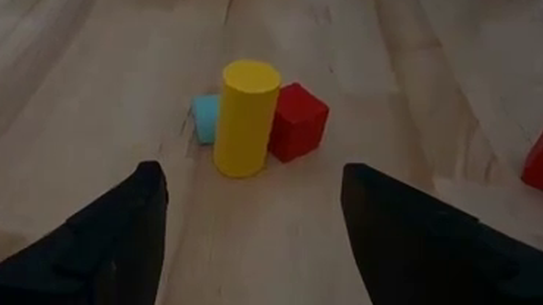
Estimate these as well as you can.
If the red block located at column 297, row 120 tows the light-blue block located at column 206, row 118 behind it, which way is the pair heading in the image, left or right?
Answer:
Right
When the red block located at column 297, row 120 is pulled away from the light-blue block located at column 206, row 118, which side of the red block located at column 297, row 120 goes first, left or right?
Answer:
Right
